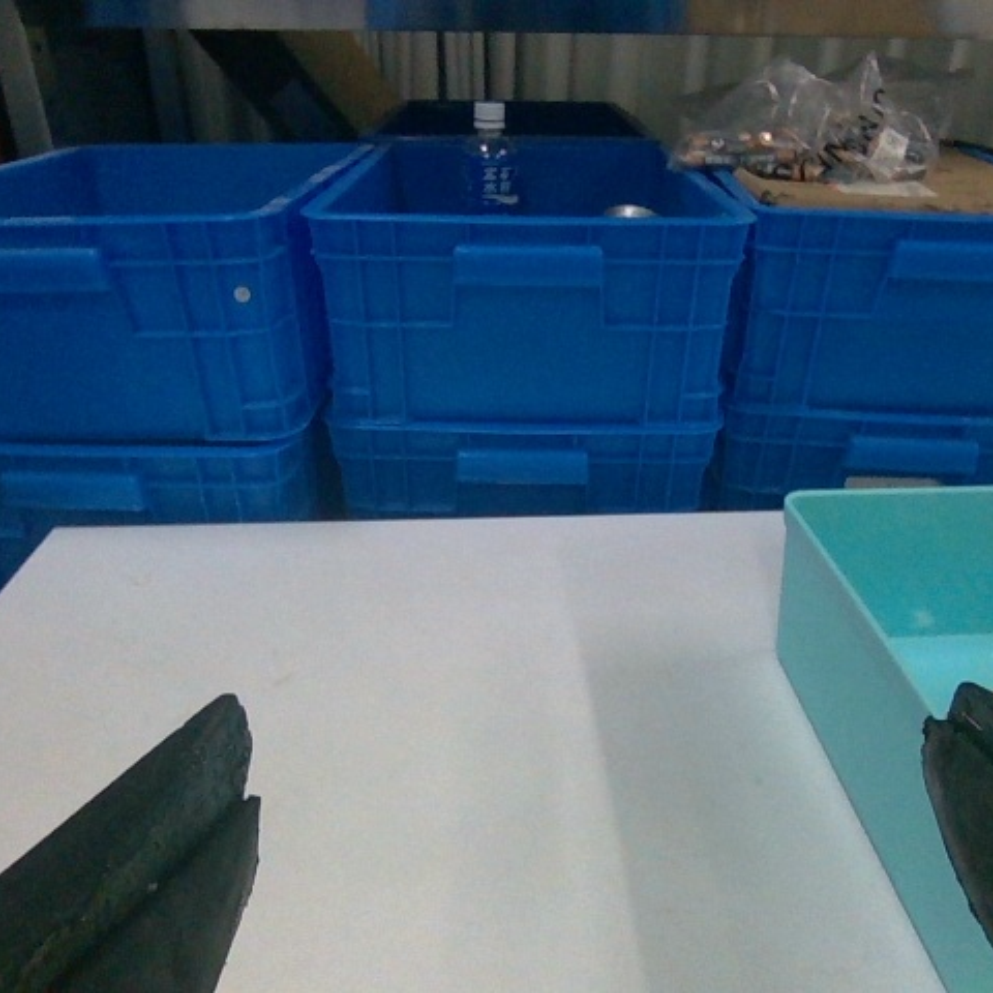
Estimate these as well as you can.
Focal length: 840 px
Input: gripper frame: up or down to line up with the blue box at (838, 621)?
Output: down
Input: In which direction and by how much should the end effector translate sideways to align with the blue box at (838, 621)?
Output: 140 mm to the right
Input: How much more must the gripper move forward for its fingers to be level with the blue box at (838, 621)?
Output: 238 mm
